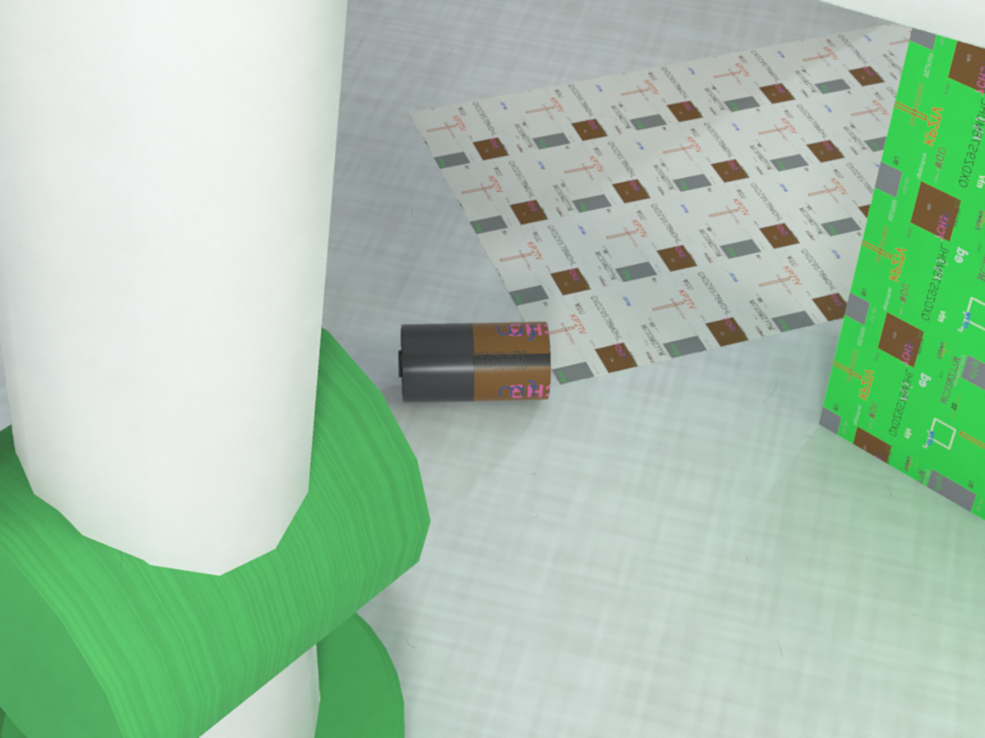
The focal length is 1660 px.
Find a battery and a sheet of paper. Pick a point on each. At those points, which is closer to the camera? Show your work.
Battery: pixel (474, 362), depth ≈ 67.6 cm
Sheet of paper: pixel (678, 195), depth ≈ 80.5 cm
Compare the depths: 67.6 < 80.5
Closer: battery
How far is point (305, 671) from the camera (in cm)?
50.6
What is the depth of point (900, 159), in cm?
59.4
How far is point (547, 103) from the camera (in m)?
0.858
